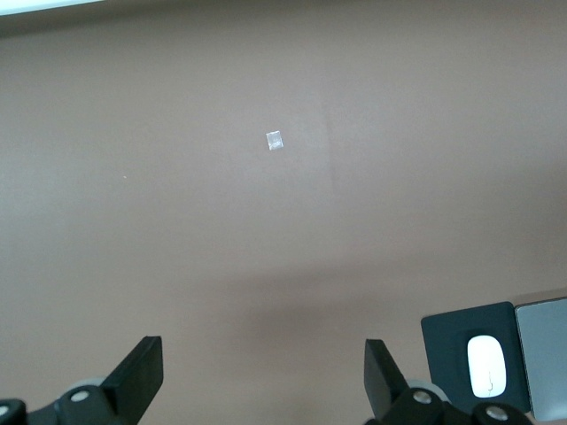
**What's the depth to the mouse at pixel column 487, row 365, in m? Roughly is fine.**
0.59

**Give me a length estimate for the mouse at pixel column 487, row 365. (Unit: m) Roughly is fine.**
0.11

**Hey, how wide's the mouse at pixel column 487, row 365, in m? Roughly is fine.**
0.06

